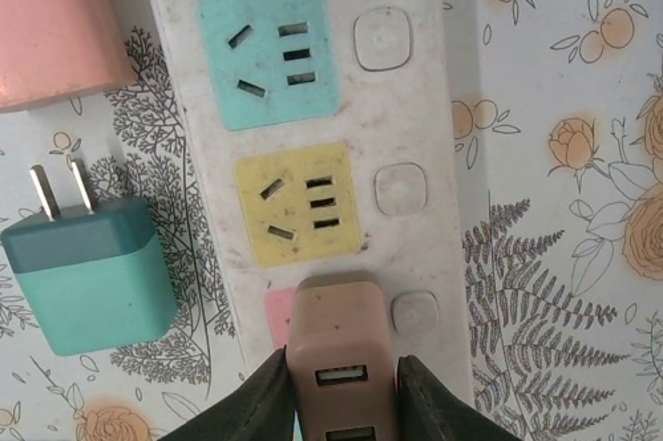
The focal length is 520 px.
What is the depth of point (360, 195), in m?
0.16
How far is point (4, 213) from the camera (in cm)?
18.0
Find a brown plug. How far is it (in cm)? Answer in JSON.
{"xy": [344, 411], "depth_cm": 13.1}
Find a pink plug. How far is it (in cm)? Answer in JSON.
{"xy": [39, 39], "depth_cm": 13.8}
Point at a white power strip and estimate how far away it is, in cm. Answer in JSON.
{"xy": [225, 165], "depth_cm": 15.2}
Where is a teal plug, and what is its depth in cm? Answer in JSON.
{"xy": [92, 278], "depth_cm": 16.4}
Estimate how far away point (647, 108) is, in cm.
18.7
